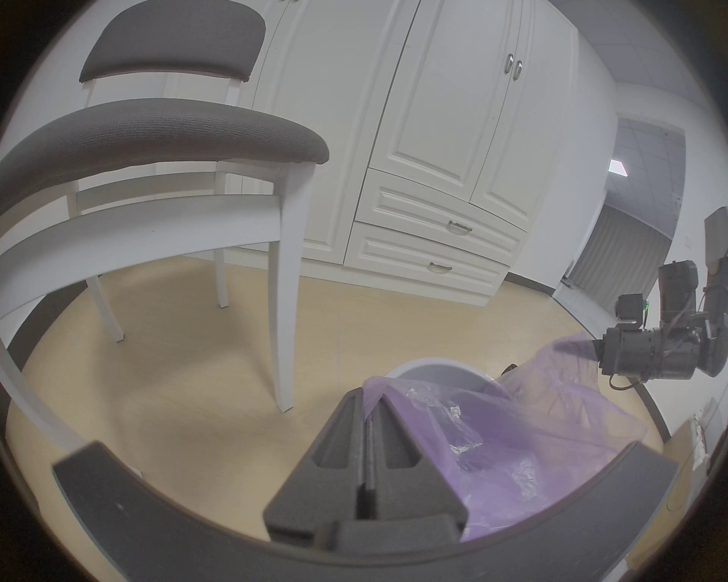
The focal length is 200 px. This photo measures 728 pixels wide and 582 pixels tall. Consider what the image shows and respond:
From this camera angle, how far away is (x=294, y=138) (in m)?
0.103

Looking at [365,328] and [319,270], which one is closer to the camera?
[365,328]

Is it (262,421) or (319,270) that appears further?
(319,270)

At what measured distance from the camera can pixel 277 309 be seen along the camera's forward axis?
200 mm

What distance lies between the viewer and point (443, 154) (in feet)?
1.795

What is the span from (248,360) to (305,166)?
0.436 metres

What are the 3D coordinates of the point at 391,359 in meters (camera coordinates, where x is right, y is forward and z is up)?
(0.079, 0.532, -0.188)

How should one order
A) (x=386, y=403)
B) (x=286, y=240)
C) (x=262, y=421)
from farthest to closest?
(x=262, y=421) > (x=286, y=240) > (x=386, y=403)

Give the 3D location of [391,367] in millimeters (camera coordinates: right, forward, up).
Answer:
(77, 508, -203)

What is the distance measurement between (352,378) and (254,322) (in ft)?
1.017

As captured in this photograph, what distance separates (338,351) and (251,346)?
22.5 centimetres

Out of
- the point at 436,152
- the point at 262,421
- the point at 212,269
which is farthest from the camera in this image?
the point at 212,269

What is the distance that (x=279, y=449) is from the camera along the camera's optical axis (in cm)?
27.5

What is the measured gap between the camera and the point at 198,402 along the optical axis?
0.284 metres

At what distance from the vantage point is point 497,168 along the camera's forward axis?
572 mm

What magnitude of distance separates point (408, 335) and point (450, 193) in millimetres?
523

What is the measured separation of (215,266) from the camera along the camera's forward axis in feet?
1.448

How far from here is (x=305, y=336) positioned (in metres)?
0.525

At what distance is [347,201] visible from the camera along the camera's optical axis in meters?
0.617

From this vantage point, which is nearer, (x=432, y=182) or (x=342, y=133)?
(x=342, y=133)

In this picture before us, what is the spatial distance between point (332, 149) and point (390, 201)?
25.1cm

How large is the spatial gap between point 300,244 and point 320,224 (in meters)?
0.522

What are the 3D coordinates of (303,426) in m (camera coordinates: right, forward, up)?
(-0.116, 0.324, -0.260)
